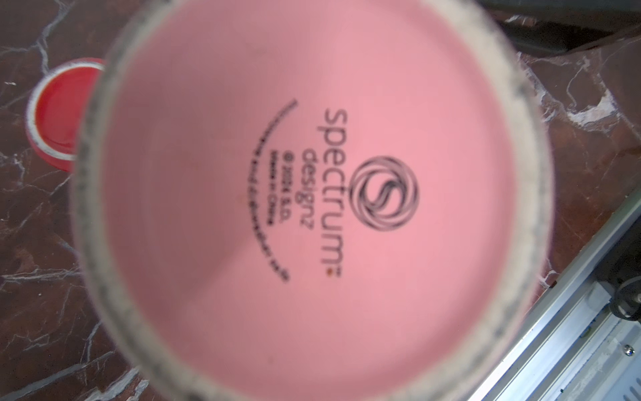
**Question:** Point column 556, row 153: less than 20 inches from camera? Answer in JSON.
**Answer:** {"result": true}

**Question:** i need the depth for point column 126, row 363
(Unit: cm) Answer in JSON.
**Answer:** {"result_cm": 21.9}

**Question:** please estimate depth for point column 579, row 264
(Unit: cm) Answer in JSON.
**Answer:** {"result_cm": 24.2}

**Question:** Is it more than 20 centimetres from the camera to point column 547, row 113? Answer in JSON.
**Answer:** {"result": true}

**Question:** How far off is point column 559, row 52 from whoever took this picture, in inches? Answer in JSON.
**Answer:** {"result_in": 5.6}

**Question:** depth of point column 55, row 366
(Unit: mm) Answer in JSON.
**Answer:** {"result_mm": 217}

